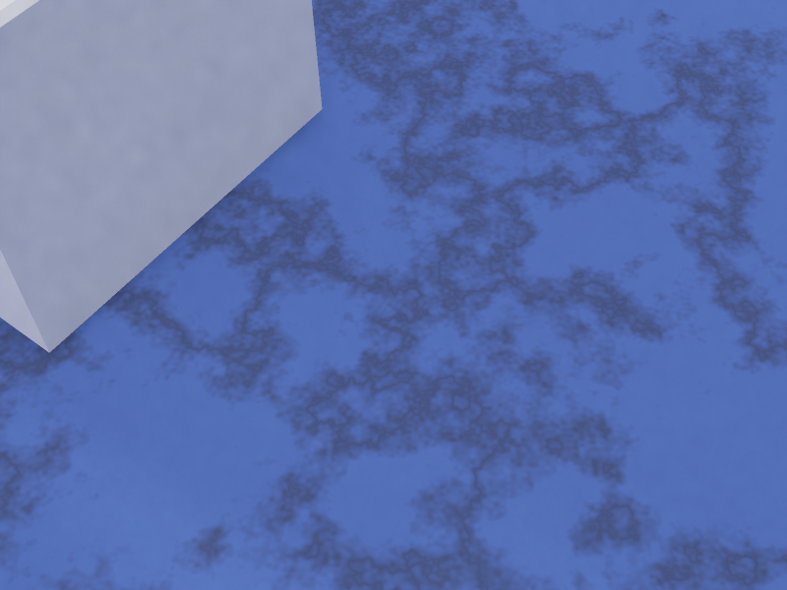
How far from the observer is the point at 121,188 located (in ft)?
1.000

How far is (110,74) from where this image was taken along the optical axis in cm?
27.9

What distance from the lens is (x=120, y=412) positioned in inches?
11.97

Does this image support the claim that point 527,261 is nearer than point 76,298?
No

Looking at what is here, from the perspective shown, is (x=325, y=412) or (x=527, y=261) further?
(x=527, y=261)

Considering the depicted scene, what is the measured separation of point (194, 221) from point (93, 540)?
0.344 ft

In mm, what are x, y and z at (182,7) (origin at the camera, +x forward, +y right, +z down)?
(289, -55, -75)

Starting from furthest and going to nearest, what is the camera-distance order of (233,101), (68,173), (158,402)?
(233,101)
(158,402)
(68,173)

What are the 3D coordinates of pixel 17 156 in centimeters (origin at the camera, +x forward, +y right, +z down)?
(26.7, -9.0, -3.3)

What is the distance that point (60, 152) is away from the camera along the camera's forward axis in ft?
0.913

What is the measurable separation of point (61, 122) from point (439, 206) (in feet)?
0.399

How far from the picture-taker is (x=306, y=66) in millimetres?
351

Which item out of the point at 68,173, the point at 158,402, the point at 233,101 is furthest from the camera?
the point at 233,101

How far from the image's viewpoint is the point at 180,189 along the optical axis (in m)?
0.328

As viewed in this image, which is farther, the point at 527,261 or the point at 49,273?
the point at 527,261

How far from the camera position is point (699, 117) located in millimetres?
368

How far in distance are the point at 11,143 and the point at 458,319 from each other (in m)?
0.131

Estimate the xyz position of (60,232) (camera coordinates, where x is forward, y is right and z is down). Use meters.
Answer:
(0.293, -0.088, -0.016)

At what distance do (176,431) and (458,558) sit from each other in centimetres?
8.3

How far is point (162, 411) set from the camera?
30.4 centimetres

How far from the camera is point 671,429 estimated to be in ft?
0.976

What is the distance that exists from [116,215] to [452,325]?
99 mm

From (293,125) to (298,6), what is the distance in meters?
0.043
